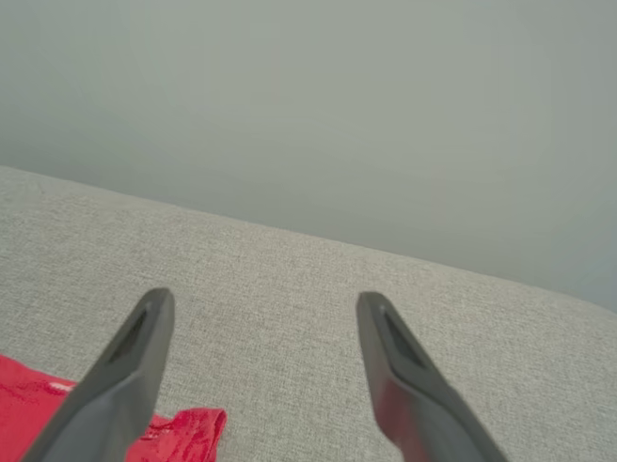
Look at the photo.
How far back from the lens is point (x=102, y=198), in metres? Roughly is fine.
roughly 0.36 m
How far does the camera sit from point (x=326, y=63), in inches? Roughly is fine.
roughly 18 in
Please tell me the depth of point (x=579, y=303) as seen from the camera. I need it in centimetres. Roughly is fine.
roughly 40 cm
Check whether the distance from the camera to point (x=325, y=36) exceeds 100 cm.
no
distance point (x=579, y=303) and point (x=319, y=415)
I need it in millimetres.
roughly 272 mm
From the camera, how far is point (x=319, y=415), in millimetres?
roughly 235 mm
